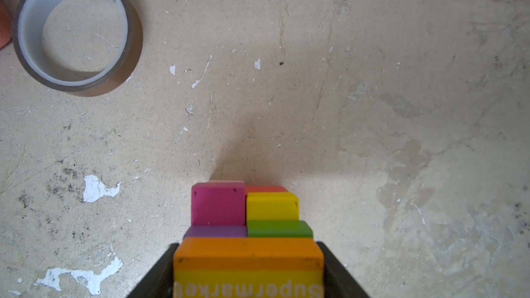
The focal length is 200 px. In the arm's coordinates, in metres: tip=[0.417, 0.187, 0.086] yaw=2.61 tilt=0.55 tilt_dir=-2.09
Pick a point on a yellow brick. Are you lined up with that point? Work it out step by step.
Yellow brick: at (267, 206)
Spot straight below the gripper: (243, 255)
Error right in the picture ≈ 0.012 m
Error up in the picture ≈ 0.019 m
Picture right, in the arm's axes = (cos(yaw), sin(yaw)) = (cos(2.61), sin(2.61)) = (-0.862, 0.507)
Picture up, in the arm's axes = (-sin(yaw), cos(yaw)) = (-0.507, -0.862)
Move = error right * picture right + error up * picture up = 0.012 * (-0.862, 0.507) + 0.019 * (-0.507, -0.862) = (-0.020, -0.010) m
Goal = tip + move = (0.417, 0.187) + (-0.020, -0.010) = (0.397, 0.177) m
Distance to move = sqrt((-0.020)^2 + (-0.010)^2) = 0.022 m
Lined up (within 0.02 m)? 0.022 >= 0.02, so no
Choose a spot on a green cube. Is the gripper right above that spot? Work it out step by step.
Green cube: at (261, 228)
Spot straight below the gripper: (243, 255)
Error right in the picture ≈ 0.007 m
Error up in the picture ≈ 0.011 m
Picture right, in the arm's axes = (cos(yaw), sin(yaw)) = (cos(2.61), sin(2.61)) = (-0.862, 0.507)
Picture up, in the arm's axes = (-sin(yaw), cos(yaw)) = (-0.507, -0.862)
Move = error right * picture right + error up * picture up = 0.007 * (-0.862, 0.507) + 0.011 * (-0.507, -0.862) = (-0.012, -0.006) m
Goal = tip + move = (0.417, 0.187) + (-0.012, -0.006) = (0.405, 0.181) m
Distance to move = sqrt((-0.012)^2 + (-0.006)^2) = 0.013 m
Lined up (within 0.02 m)? 0.013 < 0.02, so yes
